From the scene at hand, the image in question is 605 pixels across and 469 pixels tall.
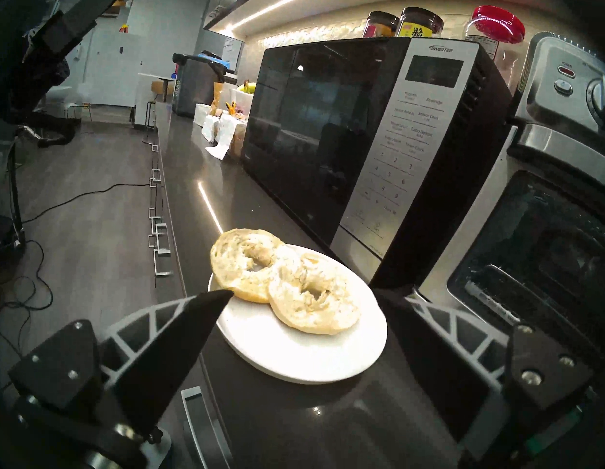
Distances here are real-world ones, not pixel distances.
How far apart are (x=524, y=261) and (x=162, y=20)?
573.8cm

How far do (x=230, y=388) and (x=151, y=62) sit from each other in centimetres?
557.7

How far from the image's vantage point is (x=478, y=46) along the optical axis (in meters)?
0.171

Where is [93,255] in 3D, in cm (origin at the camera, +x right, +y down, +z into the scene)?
(-130.7, 13.4, 129.7)

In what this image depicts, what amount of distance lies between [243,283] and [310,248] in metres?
0.165

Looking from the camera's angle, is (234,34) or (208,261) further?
(234,34)

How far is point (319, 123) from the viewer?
1.198 ft

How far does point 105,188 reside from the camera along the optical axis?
6.573ft

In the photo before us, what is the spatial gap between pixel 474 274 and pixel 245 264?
222 mm

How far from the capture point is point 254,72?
1529mm

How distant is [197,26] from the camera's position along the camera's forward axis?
3.602 meters

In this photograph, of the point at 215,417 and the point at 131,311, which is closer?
the point at 215,417

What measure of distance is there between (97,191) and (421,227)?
2652 mm

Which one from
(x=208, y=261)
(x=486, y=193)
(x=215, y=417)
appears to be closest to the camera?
(x=215, y=417)

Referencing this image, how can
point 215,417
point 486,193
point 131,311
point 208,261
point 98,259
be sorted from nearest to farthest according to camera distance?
point 215,417, point 486,193, point 208,261, point 131,311, point 98,259

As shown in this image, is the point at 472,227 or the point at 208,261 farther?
the point at 208,261

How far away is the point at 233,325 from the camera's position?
0.195 m

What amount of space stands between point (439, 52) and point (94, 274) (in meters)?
1.706

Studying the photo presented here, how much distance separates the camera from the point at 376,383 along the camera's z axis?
19.5 centimetres

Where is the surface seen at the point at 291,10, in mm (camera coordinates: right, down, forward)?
(-53, -1069, 952)

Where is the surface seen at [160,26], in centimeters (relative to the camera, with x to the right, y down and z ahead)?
(-259.6, -378.1, 339.7)

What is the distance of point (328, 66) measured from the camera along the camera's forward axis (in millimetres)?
341

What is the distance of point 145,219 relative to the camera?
177.9cm
